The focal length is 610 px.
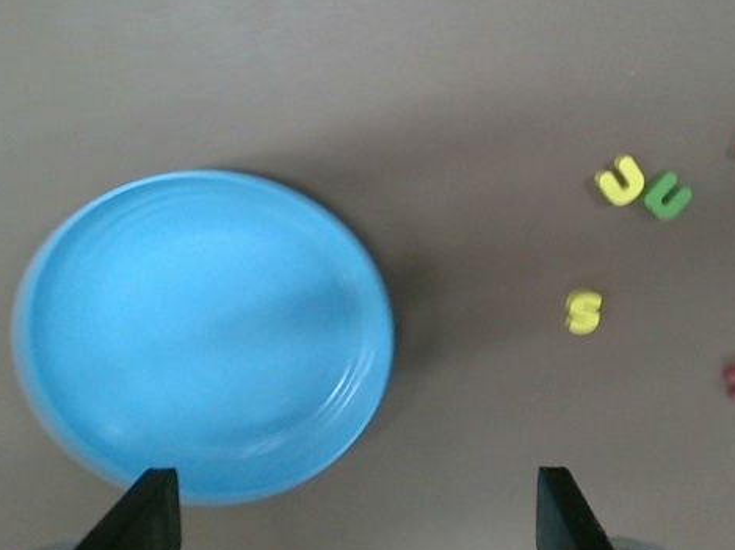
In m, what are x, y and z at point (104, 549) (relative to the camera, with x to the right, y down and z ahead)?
(-0.050, 0.052, 0.119)

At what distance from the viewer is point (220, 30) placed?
0.31 m

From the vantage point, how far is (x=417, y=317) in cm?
36.6

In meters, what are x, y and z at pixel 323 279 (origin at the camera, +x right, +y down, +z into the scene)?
(-0.024, 0.002, 0.346)

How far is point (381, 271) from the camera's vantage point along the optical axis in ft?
1.17

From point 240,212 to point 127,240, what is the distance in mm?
63

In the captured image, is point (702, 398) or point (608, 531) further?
point (608, 531)

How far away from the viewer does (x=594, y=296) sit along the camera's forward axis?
36.6cm

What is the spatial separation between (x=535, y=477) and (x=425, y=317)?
0.14 m

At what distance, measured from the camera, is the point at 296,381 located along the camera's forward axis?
1.201 feet

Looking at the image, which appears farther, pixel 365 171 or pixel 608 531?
pixel 608 531

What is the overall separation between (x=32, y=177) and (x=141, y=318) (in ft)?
0.31

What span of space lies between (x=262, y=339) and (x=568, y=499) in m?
0.25

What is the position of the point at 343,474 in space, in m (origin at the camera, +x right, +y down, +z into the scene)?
(-0.015, 0.128, 0.397)

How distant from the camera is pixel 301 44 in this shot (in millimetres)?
312

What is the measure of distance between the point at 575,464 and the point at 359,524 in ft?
0.50

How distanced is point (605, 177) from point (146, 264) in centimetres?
26.3

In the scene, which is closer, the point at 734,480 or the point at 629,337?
the point at 629,337

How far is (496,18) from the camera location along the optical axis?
0.31 meters

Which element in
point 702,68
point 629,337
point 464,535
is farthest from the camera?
point 464,535

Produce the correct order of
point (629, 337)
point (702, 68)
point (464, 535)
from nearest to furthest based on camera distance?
point (702, 68)
point (629, 337)
point (464, 535)

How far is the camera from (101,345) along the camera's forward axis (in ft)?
1.15

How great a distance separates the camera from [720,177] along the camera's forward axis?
352mm
